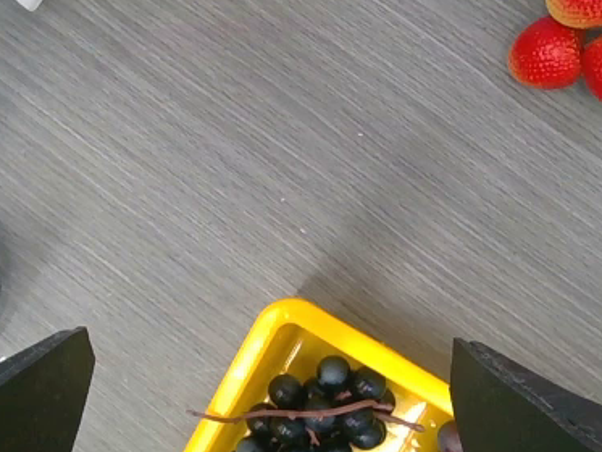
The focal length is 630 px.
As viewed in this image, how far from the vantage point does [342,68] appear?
372 mm

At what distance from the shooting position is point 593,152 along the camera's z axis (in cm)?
35.6

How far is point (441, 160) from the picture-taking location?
0.36 m

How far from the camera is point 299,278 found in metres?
0.37

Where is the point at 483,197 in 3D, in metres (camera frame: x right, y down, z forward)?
(0.102, -0.015, 0.361)

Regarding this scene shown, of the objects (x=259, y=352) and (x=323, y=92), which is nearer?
(x=259, y=352)

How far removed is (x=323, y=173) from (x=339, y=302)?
0.07 metres

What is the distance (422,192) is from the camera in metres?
0.36

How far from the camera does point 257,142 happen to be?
375 millimetres

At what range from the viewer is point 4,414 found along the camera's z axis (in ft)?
0.33

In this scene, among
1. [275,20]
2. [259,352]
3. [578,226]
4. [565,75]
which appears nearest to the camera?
[259,352]

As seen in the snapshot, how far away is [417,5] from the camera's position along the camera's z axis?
1.213 feet

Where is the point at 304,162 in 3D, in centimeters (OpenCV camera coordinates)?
(0.2, -3.7, 37.2)

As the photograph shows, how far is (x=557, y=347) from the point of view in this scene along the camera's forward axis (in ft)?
1.16

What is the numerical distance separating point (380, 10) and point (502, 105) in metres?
0.09

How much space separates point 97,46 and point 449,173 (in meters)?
0.22

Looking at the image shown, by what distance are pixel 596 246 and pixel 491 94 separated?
0.10m

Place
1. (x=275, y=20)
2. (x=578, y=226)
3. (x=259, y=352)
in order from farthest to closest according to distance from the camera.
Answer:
(x=275, y=20) → (x=578, y=226) → (x=259, y=352)

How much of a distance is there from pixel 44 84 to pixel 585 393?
36.6 cm

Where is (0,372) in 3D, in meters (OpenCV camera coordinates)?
(-0.055, 0.027, 0.112)

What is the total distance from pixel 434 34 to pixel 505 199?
101mm

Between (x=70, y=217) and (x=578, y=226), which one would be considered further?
(x=70, y=217)

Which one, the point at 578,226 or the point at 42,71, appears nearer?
the point at 578,226
